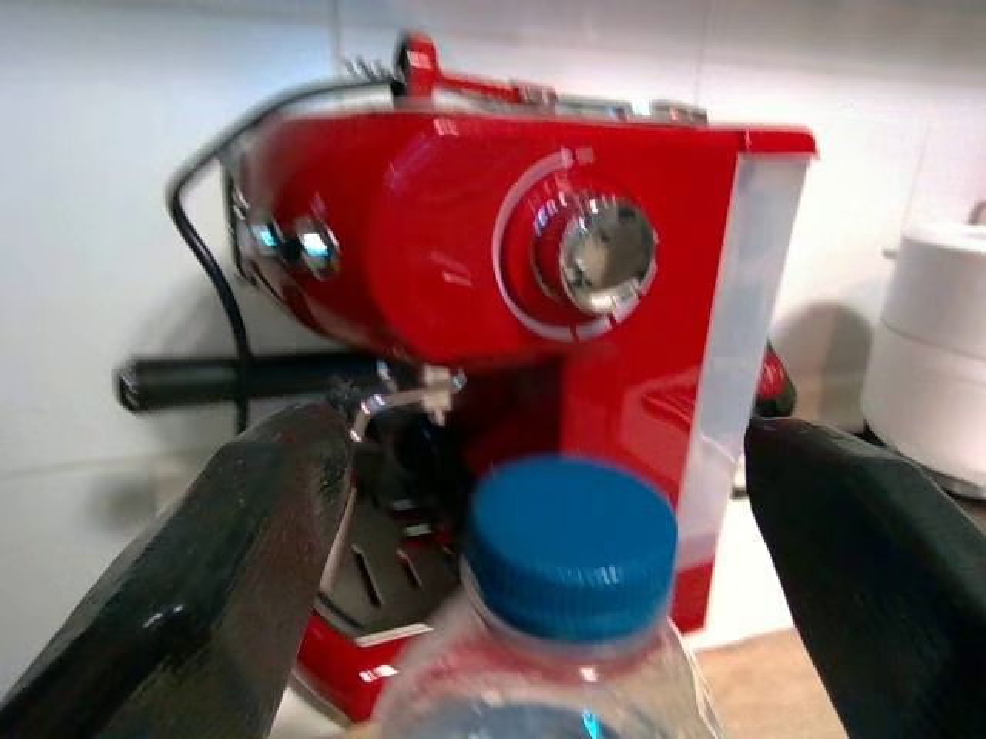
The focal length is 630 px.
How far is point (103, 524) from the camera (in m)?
0.413
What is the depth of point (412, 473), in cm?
39.5
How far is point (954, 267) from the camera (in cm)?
42.5
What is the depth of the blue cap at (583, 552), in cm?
8.7
